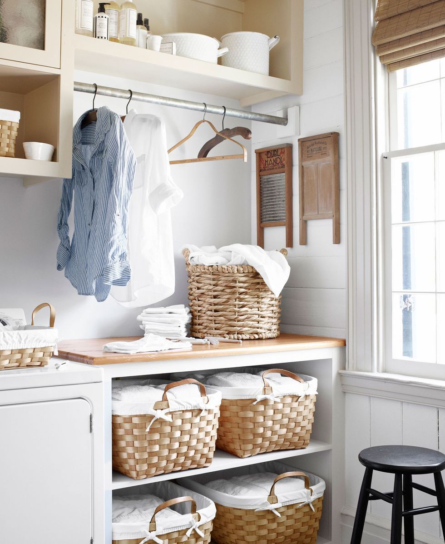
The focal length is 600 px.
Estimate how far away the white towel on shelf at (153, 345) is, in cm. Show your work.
Edge pixels: (102, 349), (190, 343)
Actual span ~ 31.1 cm
Apparent span = sqrt((190 - 102)**2 + (349 - 343)**2) = 88 px
Depth = focal length * actual span / apparent span = 600 * 31.1 / 88 = 212.0 cm
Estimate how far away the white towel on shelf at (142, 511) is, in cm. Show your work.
Edge pixels: (112, 519), (180, 515)
Actual span ~ 25.1 cm
Apparent span = sqrt((180 - 112)**2 + (519 - 515)**2) = 68 px
Depth = focal length * actual span / apparent span = 600 * 25.1 / 68 = 221.5 cm
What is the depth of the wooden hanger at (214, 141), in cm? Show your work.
Edge pixels: (167, 152), (246, 149)
Actual span ~ 34.8 cm
Apparent span = sqrt((246 - 167)**2 + (152 - 149)**2) = 79 px
Depth = focal length * actual span / apparent span = 600 * 34.8 / 79 = 264.3 cm
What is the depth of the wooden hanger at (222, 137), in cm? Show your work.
Edge pixels: (197, 155), (251, 132)
Actual span ~ 26.8 cm
Apparent span = sqrt((251 - 197)**2 + (155 - 132)**2) = 59 px
Depth = focal length * actual span / apparent span = 600 * 26.8 / 59 = 272.5 cm
